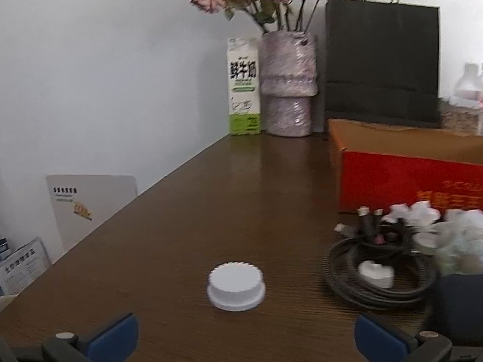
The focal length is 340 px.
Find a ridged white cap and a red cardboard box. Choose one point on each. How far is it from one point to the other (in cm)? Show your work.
Ridged white cap: at (236, 286), depth ≈ 22.8 cm
Red cardboard box: at (383, 165), depth ≈ 33.3 cm
Offset in the image plane ≈ 18.4 cm
Depth offset = 33.3 - 22.8 = 10.5 cm
Straight-line distance = √(offset in the image plane² + depth offset²) = √(18.4² + 10.5²) = 21.2 cm
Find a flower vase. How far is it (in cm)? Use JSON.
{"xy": [289, 86], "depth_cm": 68.8}
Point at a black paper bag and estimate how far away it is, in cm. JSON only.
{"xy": [383, 49], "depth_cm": 60.8}
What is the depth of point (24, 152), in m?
1.152
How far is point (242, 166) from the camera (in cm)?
54.6
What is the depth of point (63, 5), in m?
0.837
